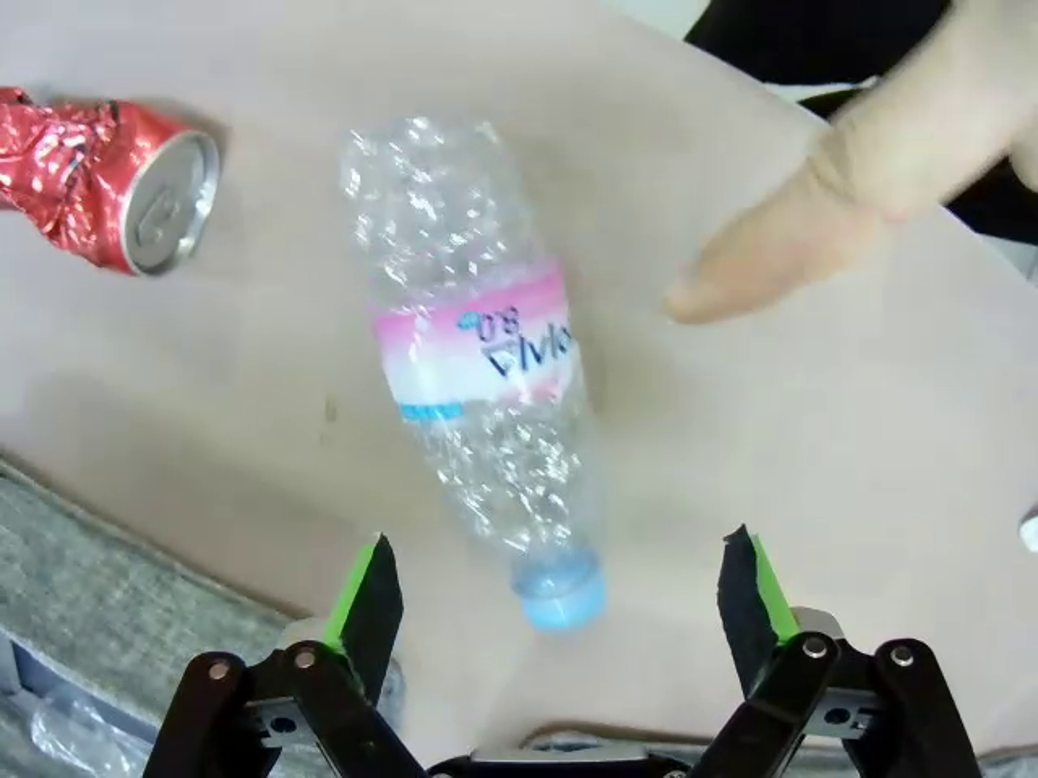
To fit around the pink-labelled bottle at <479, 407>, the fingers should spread 5.5 cm.
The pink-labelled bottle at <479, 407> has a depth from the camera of 16.1 cm.
